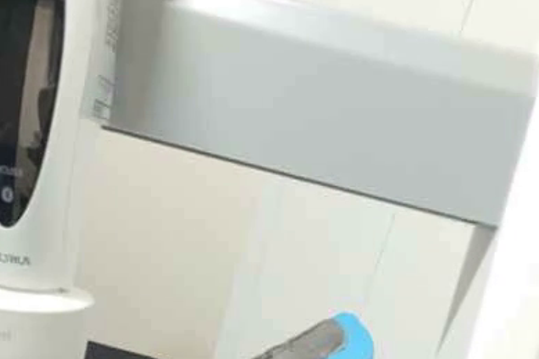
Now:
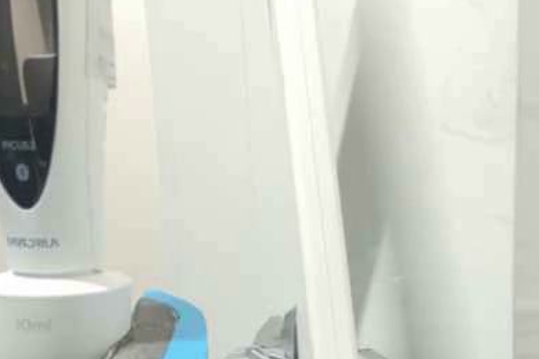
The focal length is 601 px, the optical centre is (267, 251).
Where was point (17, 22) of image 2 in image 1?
moved
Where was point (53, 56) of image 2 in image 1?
moved
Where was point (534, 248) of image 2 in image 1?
out of view
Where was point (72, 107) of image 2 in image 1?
moved
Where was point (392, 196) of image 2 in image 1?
out of view
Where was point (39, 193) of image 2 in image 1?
moved
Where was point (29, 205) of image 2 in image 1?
moved
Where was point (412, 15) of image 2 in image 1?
out of view
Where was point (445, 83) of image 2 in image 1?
out of view
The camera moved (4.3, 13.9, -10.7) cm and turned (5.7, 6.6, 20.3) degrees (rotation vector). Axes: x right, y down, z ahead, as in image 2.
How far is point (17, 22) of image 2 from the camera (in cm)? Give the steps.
Match in image 1: it moved, so can't triangulate
Estimated depth ~ 10.1 cm
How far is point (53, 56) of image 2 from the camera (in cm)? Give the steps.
Match in image 1: it moved, so can't triangulate
Estimated depth ~ 10.2 cm
